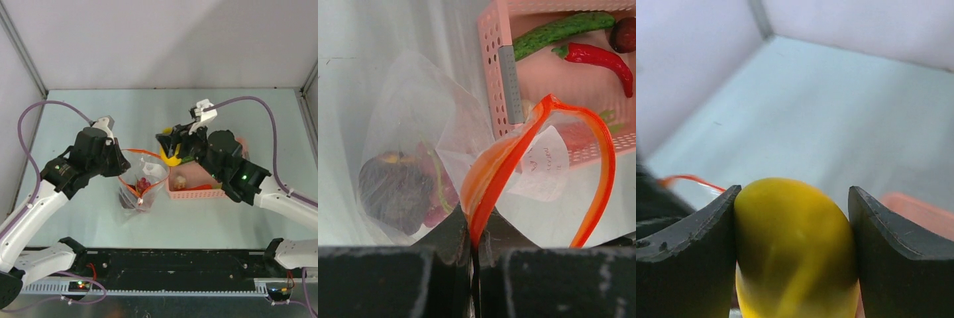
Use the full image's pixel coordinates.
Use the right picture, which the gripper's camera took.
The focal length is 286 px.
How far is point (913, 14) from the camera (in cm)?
54.5
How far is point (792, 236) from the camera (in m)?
0.105
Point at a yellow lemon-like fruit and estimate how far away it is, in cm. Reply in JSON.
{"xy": [796, 252], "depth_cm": 10.4}
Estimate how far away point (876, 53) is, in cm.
67.0
